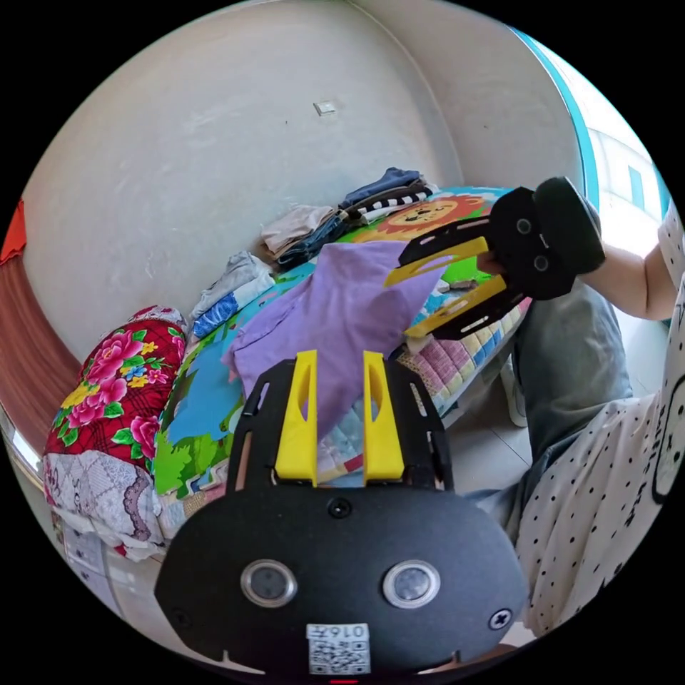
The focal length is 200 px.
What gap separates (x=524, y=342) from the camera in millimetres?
440

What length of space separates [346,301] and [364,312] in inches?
2.22

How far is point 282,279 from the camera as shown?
86.6cm

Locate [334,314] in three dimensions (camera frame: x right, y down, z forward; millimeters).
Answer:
(-18, -64, 361)

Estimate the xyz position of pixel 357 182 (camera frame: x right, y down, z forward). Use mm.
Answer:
(99, -1212, 1158)

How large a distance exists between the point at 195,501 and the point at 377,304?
533mm

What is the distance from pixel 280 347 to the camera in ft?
1.261

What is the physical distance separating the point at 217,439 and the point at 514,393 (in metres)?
1.085

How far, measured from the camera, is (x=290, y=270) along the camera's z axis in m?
0.902

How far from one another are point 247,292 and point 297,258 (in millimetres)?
285

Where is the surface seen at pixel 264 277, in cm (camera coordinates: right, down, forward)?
(-35.6, -32.0, 82.3)

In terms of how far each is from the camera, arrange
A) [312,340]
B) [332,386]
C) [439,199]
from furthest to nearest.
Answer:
1. [439,199]
2. [312,340]
3. [332,386]

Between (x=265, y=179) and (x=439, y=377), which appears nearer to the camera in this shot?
(x=439, y=377)

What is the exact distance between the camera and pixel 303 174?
100.1cm

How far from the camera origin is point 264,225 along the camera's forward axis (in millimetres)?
1085

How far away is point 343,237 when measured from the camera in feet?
3.043

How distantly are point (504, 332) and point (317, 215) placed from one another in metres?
0.921

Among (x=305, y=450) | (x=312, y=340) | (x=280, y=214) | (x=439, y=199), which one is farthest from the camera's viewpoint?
(x=280, y=214)

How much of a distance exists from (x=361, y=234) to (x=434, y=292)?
645 millimetres

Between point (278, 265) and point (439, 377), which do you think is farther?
point (278, 265)

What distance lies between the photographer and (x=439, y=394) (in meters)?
0.314

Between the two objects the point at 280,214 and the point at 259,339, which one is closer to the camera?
the point at 259,339

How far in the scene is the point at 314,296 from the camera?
44.5 cm
